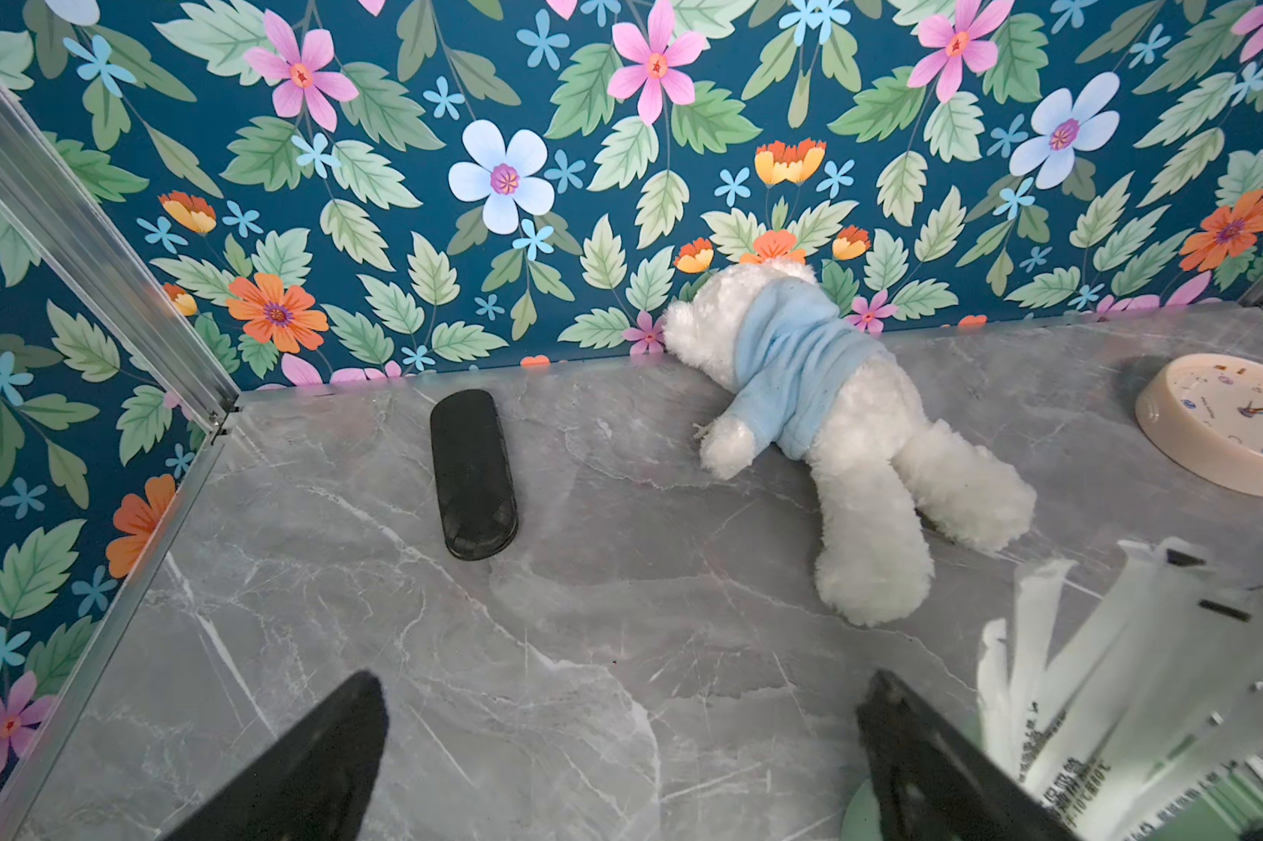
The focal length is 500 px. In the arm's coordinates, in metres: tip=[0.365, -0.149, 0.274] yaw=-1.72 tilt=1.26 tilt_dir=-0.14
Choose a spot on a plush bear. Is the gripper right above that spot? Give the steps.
Plush bear: pixel (830, 425)
Spot straight below the gripper: below the picture
Offset right in the picture ≈ 0.145 m
Offset up in the picture ≈ 0.226 m
Picture right, in the arm's axes = (cos(yaw), sin(yaw)) = (cos(-1.72), sin(-1.72)) = (-0.149, -0.989)
Picture up, in the arm's axes = (-sin(yaw), cos(yaw)) = (0.989, -0.149)
Move = offset right × picture right + offset up × picture up = 0.145 × (-0.149, -0.989) + 0.226 × (0.989, -0.149) = (0.202, -0.177) m
Target = tip + move = (0.365, -0.149) + (0.202, -0.177) = (0.567, -0.326) m
Length of the move = √(0.202² + (-0.177)²) = 0.269 m
Lined up (within 0.02 m)? 0.269 ≥ 0.02, so no
